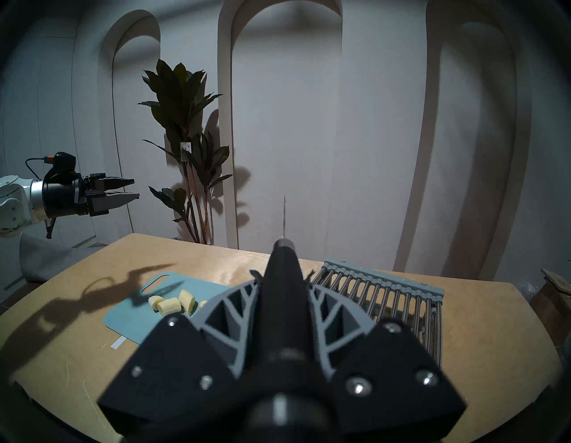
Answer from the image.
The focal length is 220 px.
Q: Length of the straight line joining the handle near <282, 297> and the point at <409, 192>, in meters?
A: Close to 1.48 meters.
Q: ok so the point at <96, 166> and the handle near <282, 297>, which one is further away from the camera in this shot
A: The point at <96, 166> is further away.
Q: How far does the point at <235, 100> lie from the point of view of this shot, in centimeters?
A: Depth: 157 centimeters.
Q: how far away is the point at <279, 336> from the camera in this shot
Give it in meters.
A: About 0.07 meters from the camera.
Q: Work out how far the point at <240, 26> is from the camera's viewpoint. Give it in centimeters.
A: Its depth is about 136 centimeters.
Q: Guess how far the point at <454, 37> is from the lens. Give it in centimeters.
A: That's 106 centimeters.
